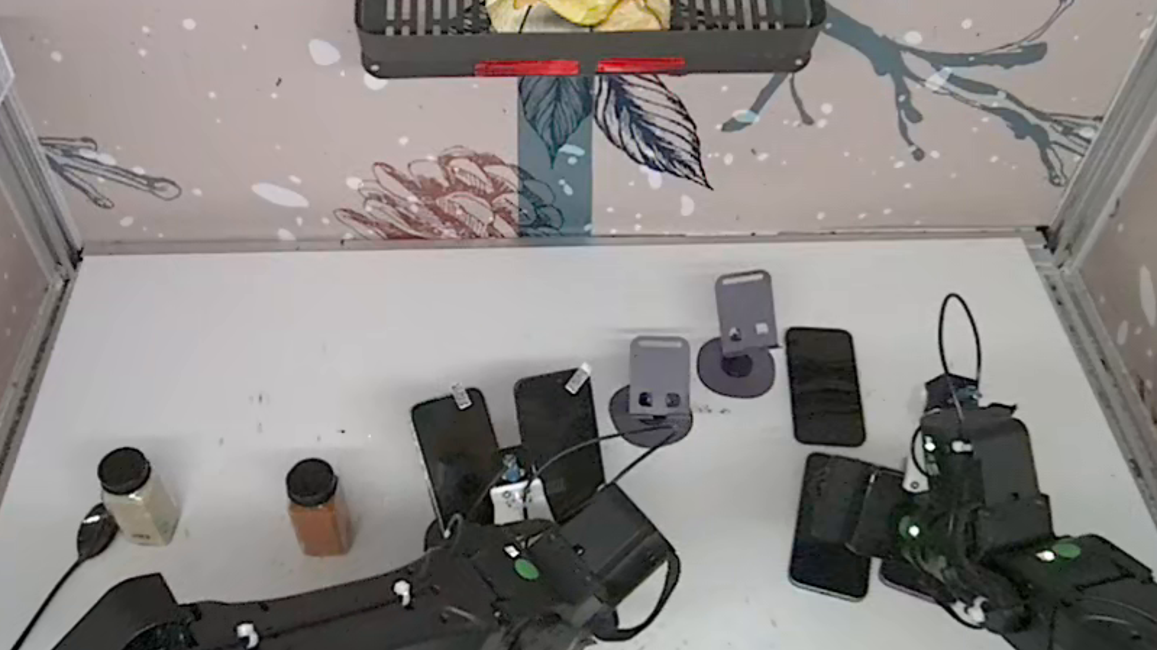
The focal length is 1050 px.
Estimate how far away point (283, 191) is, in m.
1.23
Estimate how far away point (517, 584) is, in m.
0.61
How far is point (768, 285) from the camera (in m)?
1.06
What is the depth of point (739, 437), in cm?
106.5
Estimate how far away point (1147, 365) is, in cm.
112.8
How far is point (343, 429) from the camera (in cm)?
107.3
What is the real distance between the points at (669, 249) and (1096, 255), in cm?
50.4
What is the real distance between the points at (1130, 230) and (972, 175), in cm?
17.9
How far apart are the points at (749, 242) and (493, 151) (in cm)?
33.1
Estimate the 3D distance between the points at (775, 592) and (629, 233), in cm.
49.1
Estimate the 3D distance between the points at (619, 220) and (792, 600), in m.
0.50
